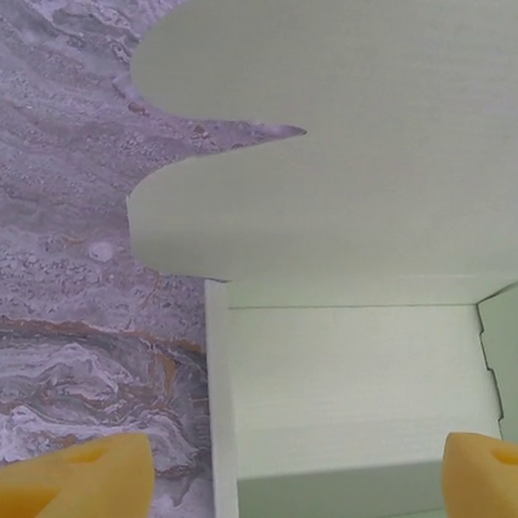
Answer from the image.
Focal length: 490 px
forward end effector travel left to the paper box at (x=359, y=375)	13cm
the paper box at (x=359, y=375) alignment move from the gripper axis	right by 3cm and down by 8cm
